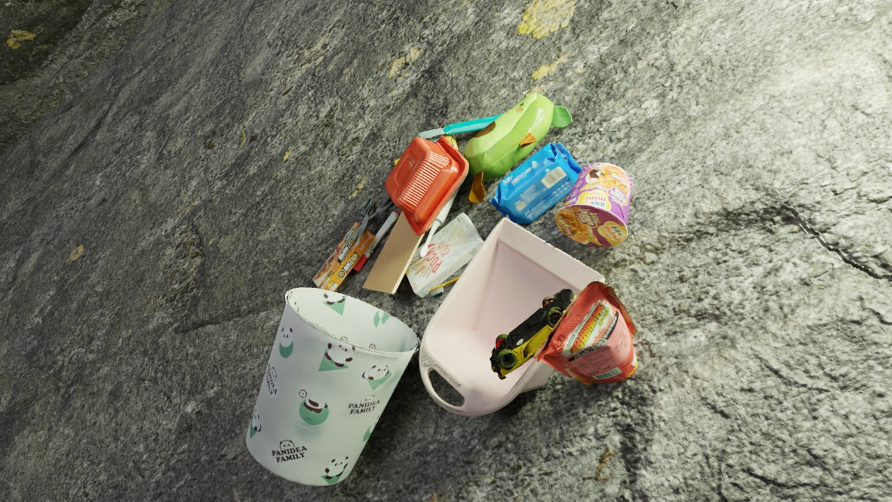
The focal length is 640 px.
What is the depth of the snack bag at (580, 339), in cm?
84.3
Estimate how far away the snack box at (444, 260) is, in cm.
117.9
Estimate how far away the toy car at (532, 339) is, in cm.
86.5
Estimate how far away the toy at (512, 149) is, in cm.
116.5
